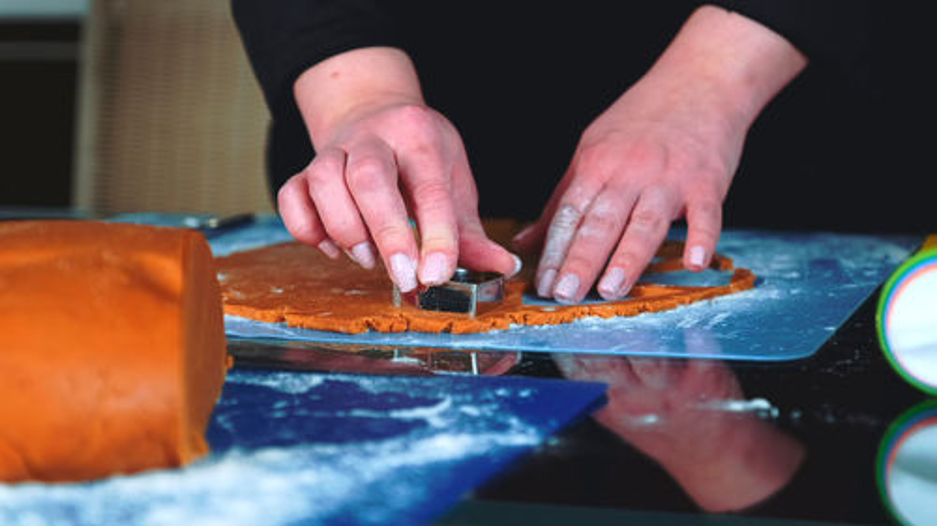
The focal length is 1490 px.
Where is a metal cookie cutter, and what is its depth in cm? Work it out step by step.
Pixel: (456, 292)
Edges: (394, 302), (503, 287)
Size in pixels = √((503 - 394)² + (302 - 287)²) = 110 px
Actual size ≈ 5.5 cm
Distance from the camera = focal length · actual size / size in pixels = 1490 · 5.5 / 110 = 74.5 cm
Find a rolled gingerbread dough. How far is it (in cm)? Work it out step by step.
Pixel: (371, 294)
Edges: (222, 291), (750, 287)
Size in pixels = √((750 - 222)² + (291 - 287)²) = 528 px
Actual size ≈ 28.0 cm
Distance from the camera = focal length · actual size / size in pixels = 1490 · 28.0 / 528 = 79.0 cm
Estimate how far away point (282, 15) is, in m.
1.005
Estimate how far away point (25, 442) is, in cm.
54.0
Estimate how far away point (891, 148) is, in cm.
111.7
